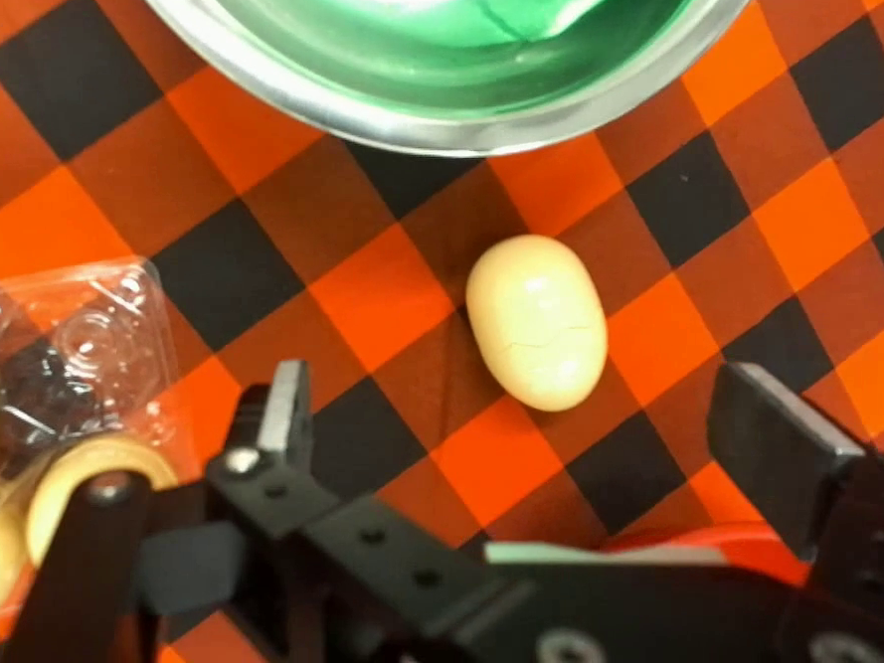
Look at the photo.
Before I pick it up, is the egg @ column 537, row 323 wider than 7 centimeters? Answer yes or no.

no

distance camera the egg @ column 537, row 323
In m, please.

0.236

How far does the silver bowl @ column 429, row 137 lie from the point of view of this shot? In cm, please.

18.9

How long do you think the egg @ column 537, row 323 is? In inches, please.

2.4

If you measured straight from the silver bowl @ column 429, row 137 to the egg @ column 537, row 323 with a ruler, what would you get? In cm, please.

7.9

